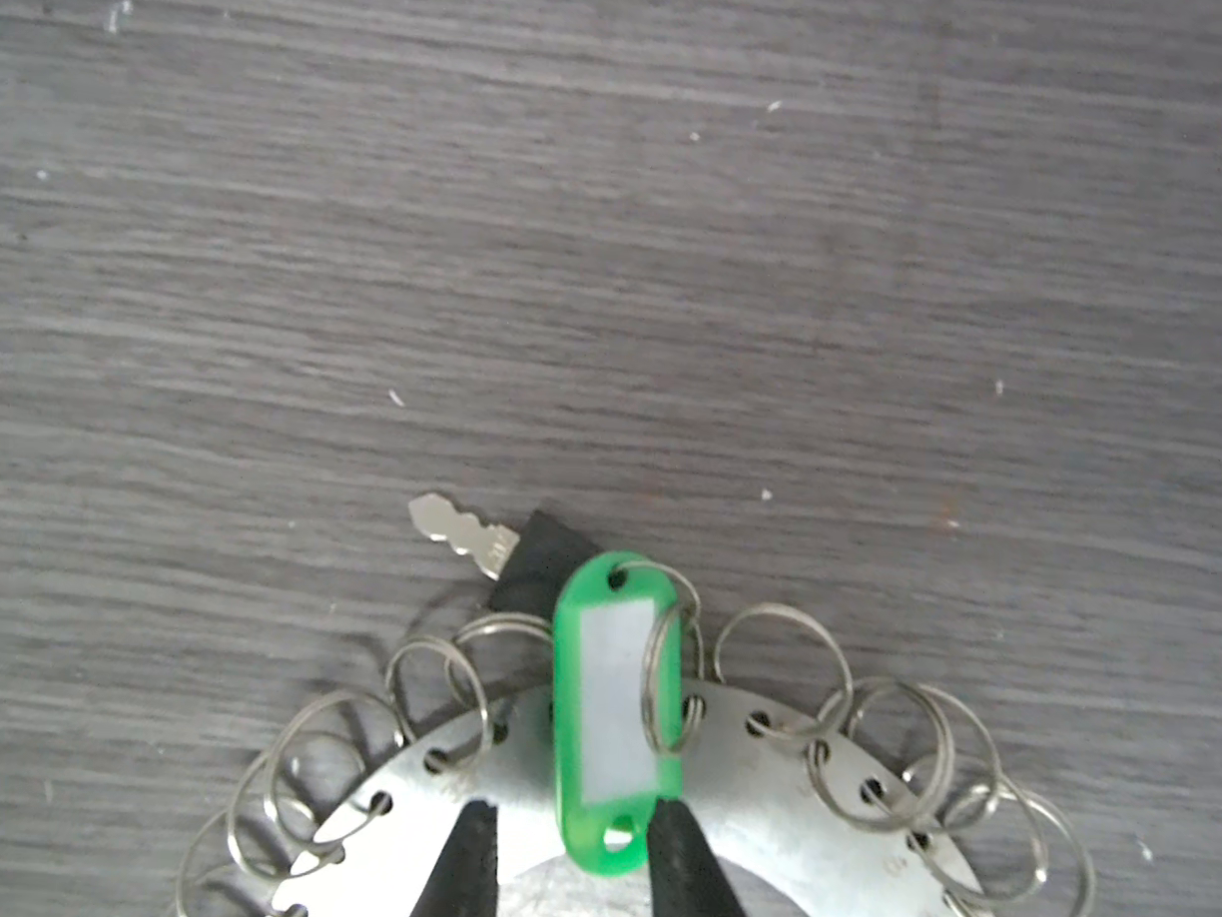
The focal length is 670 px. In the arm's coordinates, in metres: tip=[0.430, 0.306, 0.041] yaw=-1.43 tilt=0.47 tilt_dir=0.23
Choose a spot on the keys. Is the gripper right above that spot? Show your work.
Keys: at (543, 560)
Where the gripper would land: (574, 796)
Gap right in the picture ≈ -0.005 m
Gap up in the picture ≈ 0.033 m
Picture right, in the arm's axes = (cos(yaw), sin(yaw)) = (cos(-1.43), sin(-1.43)) = (0.140, -0.990)
Picture up, in the arm's axes = (-sin(yaw), cos(yaw)) = (0.990, 0.140)
Move = gap right × picture right + gap up × picture up = -0.005 × (0.140, -0.990) + 0.033 × (0.990, 0.140) = (0.032, 0.010) m
New position = tip + move = (0.430, 0.306) + (0.032, 0.010) = (0.462, 0.316) m
Length of the move = √(0.032² + 0.010²) = 0.034 m
Lined up (within 0.02 m)? 0.034 ≥ 0.02, so no
